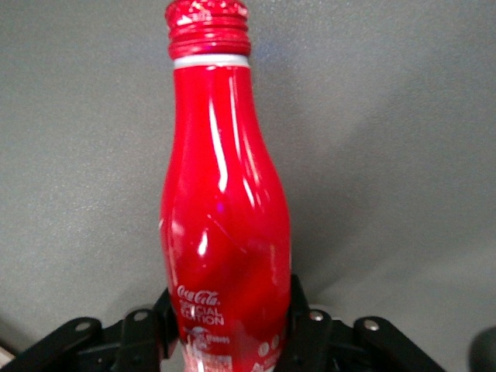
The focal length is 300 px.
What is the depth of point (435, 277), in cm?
15.2
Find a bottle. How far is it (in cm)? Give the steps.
Position in the image: (225, 216)
Edge pixels: (164, 187), (280, 184)
Size in the image = √((280 − 164)² + (187 − 184)²) = 116 px
Real size ≈ 4.1 cm
Depth = focal length × real size ÷ size in the image = 300 × 4.1 ÷ 116 = 10.6 cm
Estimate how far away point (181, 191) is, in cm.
10.0
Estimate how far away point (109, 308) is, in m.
0.160
